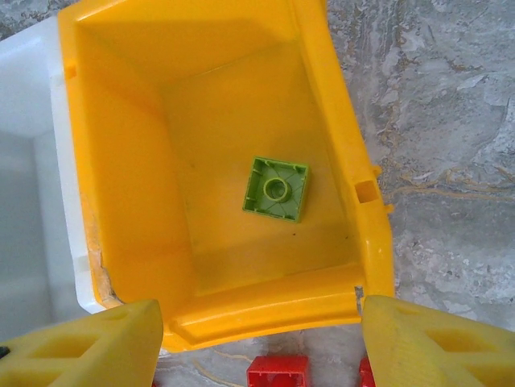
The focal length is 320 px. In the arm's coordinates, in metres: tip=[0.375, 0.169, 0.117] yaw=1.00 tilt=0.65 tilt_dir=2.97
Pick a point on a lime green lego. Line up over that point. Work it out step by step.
Lime green lego: at (276, 189)
Going straight down, the gripper lands at: (297, 285)
Gap right in the image ≈ -0.015 m
Gap up in the image ≈ 0.051 m
Image right, in the arm's axes = (cos(yaw), sin(yaw)) = (cos(1.00), sin(1.00)) = (0.540, 0.841)
Image up, in the arm's axes = (-sin(yaw), cos(yaw)) = (-0.841, 0.540)
Move = gap right × image right + gap up × image up = -0.015 × (0.540, 0.841) + 0.051 × (-0.841, 0.540) = (-0.051, 0.015) m
New position = tip + move = (0.375, 0.169) + (-0.051, 0.015) = (0.324, 0.184) m
Distance to move = √((-0.051)² + 0.015²) = 0.053 m
Already lined up (within 0.02 m)? 0.053 ≥ 0.02, so no
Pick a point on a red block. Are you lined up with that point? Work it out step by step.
Red block: at (269, 371)
Going straight down, the gripper lands at: (297, 285)
Gap right in the image ≈ -0.020 m
Gap up in the image ≈ -0.046 m
Image right, in the arm's axes = (cos(yaw), sin(yaw)) = (cos(1.00), sin(1.00)) = (0.540, 0.841)
Image up, in the arm's axes = (-sin(yaw), cos(yaw)) = (-0.841, 0.540)
Move = gap right × image right + gap up × image up = -0.020 × (0.540, 0.841) + (-0.046) × (-0.841, 0.540) = (0.028, -0.042) m
New position = tip + move = (0.375, 0.169) + (0.028, -0.042) = (0.403, 0.127) m
Distance to move = √(0.028² + (-0.042)²) = 0.050 m
Lined up (within 0.02 m)? 0.050 ≥ 0.02, so no
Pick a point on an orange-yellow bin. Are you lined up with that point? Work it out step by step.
Orange-yellow bin: at (187, 89)
Going straight down, the gripper lands at: (297, 285)
Gap right in the image ≈ -0.076 m
Gap up in the image ≈ 0.126 m
Image right, in the arm's axes = (cos(yaw), sin(yaw)) = (cos(1.00), sin(1.00)) = (0.540, 0.841)
Image up, in the arm's axes = (-sin(yaw), cos(yaw)) = (-0.841, 0.540)
Move = gap right × image right + gap up × image up = -0.076 × (0.540, 0.841) + 0.126 × (-0.841, 0.540) = (-0.147, 0.004) m
New position = tip + move = (0.375, 0.169) + (-0.147, 0.004) = (0.228, 0.173) m
Distance to move = √((-0.147)² + 0.004²) = 0.147 m
Lined up (within 0.02 m)? 0.147 ≥ 0.02, so no
